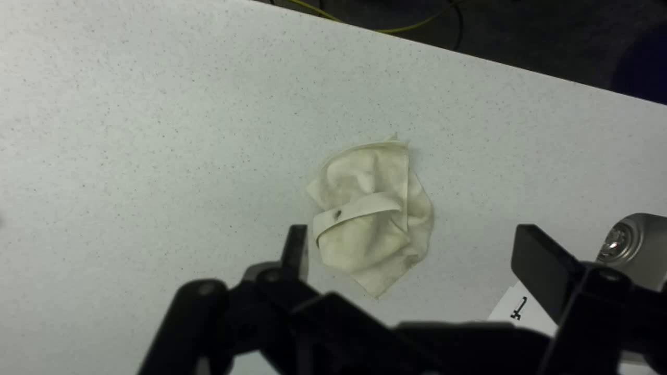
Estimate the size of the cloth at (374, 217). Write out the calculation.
Real size ≈ 15.7 cm
Endpoints: (317, 241), (427, 196)
Apparent size = √((427 - 317)² + (241 - 196)²) = 119 px
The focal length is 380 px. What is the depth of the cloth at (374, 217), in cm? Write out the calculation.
Distance = focal length · real size / apparent size = 380 · 15.7 / 119 = 50.1 cm
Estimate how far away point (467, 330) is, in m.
0.095
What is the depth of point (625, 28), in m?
1.444
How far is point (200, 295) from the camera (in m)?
0.104
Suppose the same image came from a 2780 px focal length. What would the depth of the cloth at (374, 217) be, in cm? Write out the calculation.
Distance = focal length · real size / apparent size = 2780 · 15.7 / 119 = 366.8 cm
